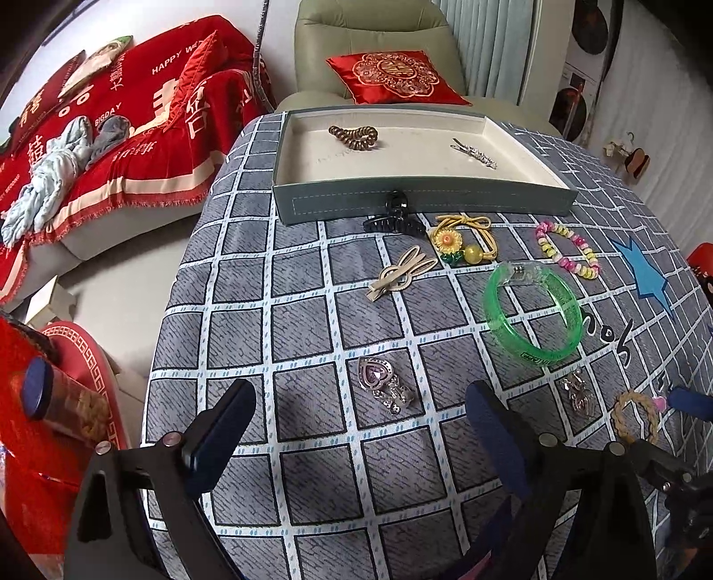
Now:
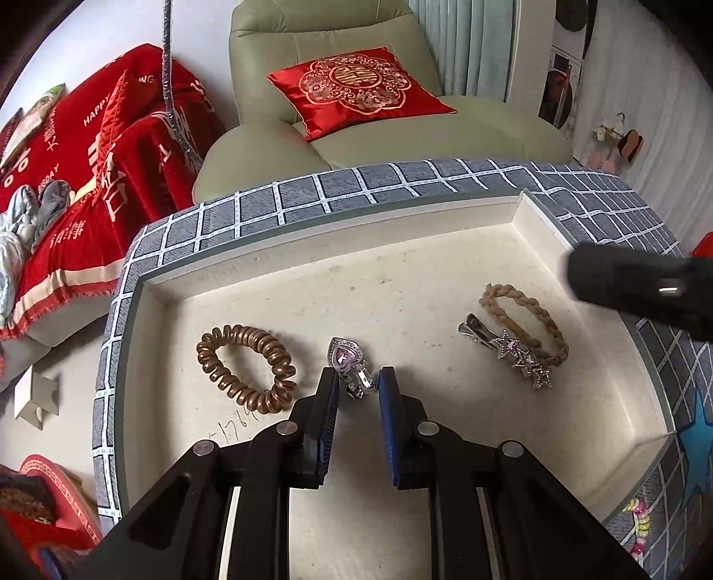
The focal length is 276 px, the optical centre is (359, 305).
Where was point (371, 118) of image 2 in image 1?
[406, 100]
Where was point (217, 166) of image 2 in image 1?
[292, 110]
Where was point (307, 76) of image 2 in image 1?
[359, 64]
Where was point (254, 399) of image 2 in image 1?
[356, 142]
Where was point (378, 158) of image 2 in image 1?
hidden
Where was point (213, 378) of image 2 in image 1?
[336, 136]
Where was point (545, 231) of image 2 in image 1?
[496, 132]
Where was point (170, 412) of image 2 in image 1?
[300, 154]
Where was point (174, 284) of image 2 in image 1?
[306, 120]
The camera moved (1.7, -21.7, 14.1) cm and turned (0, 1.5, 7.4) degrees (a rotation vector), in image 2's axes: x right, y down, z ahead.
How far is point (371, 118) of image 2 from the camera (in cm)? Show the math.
In image 1: (406, 100)
Lens distortion: too large to triangulate
Estimated depth ≈ 55.8 cm
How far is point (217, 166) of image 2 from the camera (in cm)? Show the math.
In image 1: (292, 110)
Lens distortion: too large to triangulate
Estimated depth ≈ 42.5 cm
